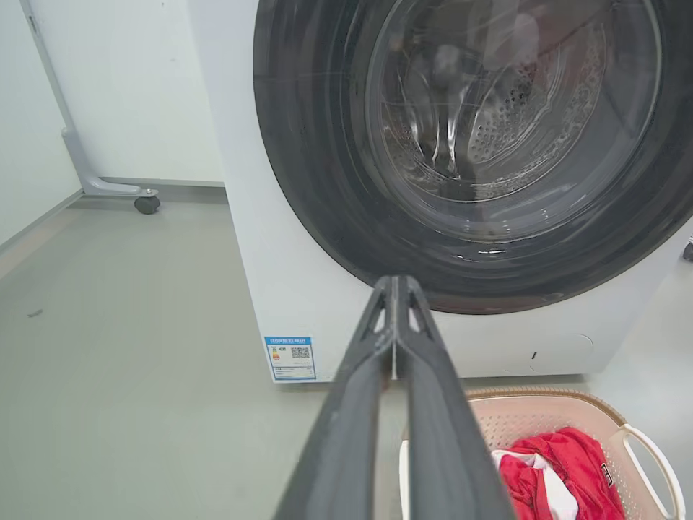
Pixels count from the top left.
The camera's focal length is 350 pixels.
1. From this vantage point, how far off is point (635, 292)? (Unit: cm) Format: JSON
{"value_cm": 46.8}
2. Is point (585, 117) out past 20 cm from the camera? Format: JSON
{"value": true}
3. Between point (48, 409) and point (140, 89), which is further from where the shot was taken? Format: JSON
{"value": "point (140, 89)"}
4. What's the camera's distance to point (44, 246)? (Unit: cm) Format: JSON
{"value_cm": 105.3}
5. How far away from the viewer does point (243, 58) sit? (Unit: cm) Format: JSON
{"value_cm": 34.0}
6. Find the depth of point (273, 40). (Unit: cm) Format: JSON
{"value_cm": 31.1}
